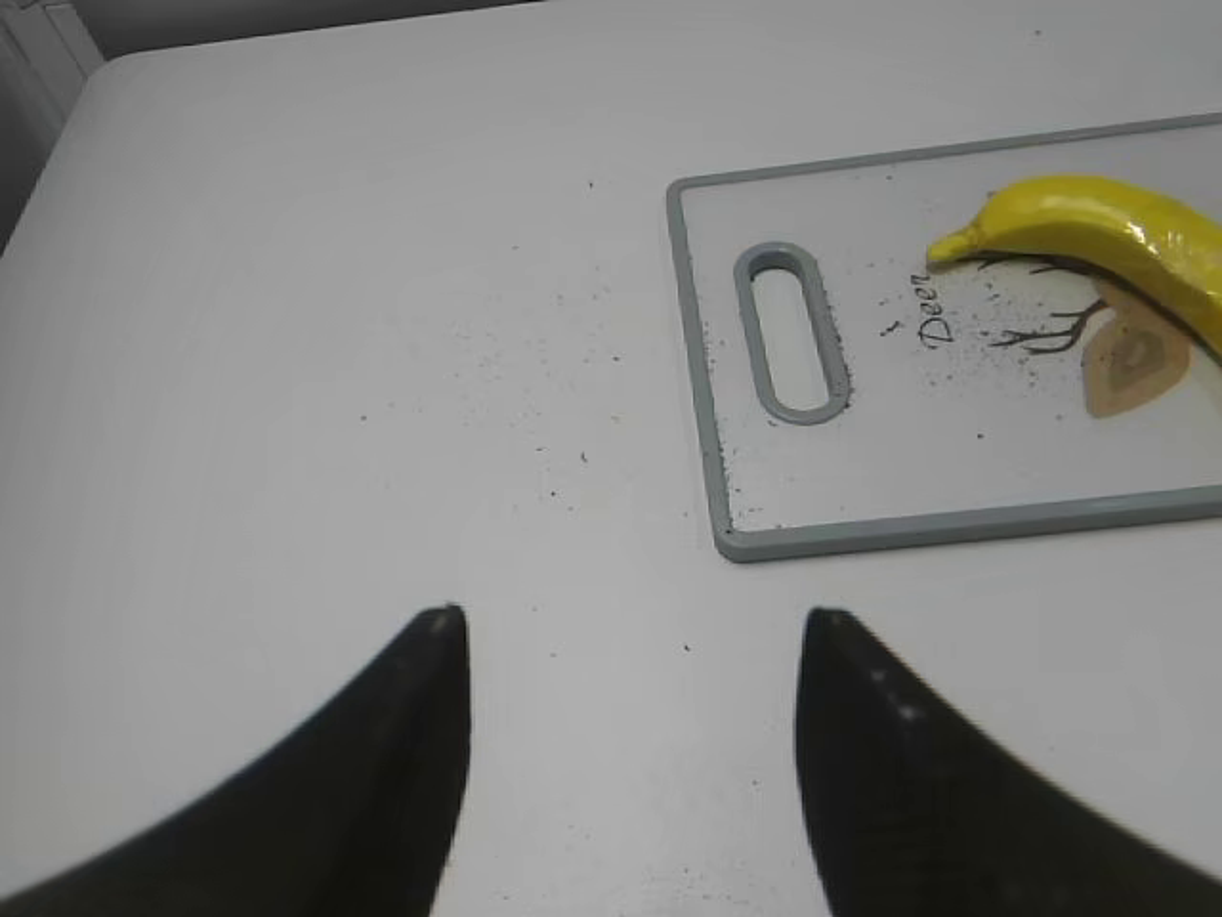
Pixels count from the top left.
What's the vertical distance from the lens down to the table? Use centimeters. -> 33.0 cm
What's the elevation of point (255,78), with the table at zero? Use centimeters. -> 0.0 cm
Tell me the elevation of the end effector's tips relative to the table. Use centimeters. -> 21.4 cm
